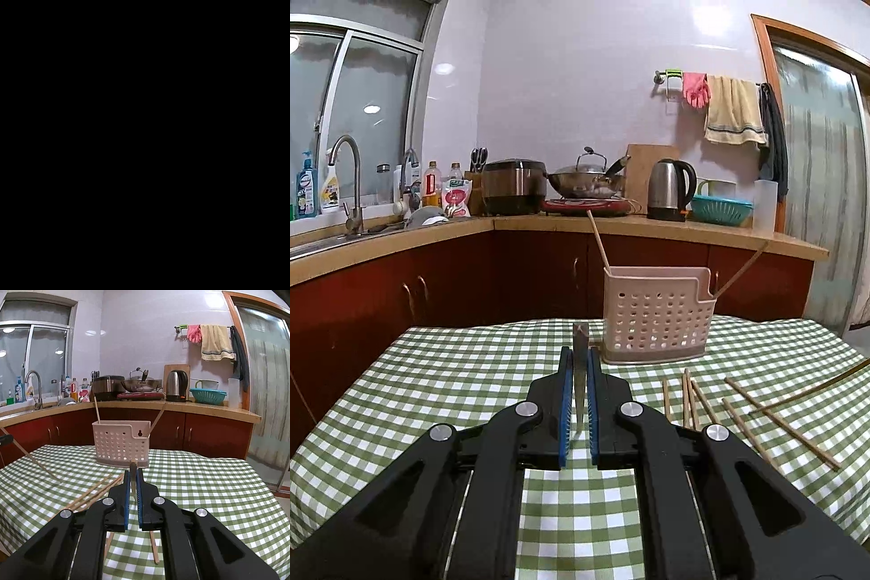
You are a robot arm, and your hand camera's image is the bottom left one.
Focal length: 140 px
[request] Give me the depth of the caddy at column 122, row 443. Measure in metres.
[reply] It's 0.424 m away.
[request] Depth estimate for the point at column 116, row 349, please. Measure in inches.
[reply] It's roughly 57.2 in from the lens.
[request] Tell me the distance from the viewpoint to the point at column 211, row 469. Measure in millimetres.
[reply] 433 mm.
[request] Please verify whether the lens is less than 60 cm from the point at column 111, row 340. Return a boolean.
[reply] False
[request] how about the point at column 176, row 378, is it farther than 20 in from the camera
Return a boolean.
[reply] True
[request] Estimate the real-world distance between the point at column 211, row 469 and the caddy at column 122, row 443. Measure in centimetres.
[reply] 32.3 cm
